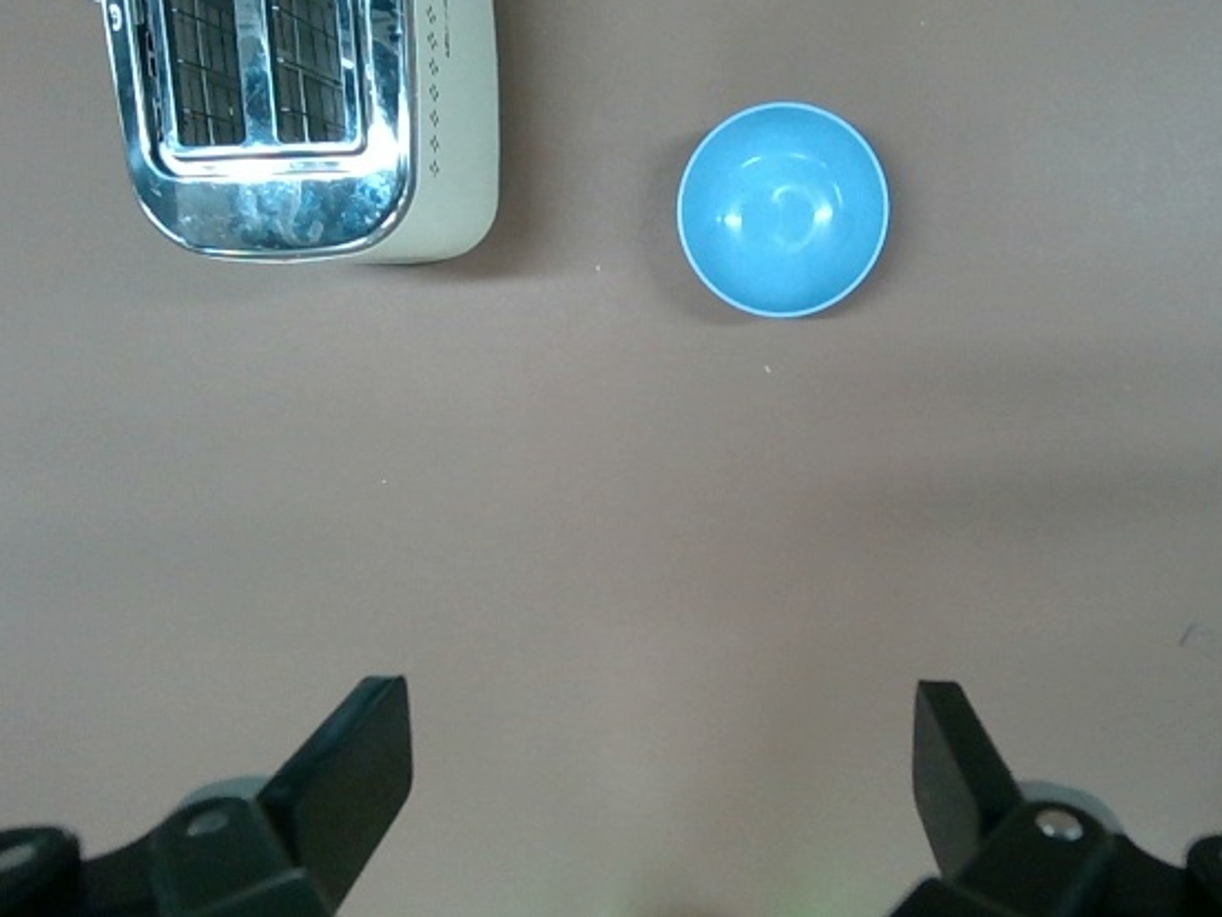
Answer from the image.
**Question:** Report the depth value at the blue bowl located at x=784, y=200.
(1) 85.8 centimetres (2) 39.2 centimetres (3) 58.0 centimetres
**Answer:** (3) 58.0 centimetres

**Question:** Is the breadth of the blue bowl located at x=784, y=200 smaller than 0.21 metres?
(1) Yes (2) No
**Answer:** (1) Yes

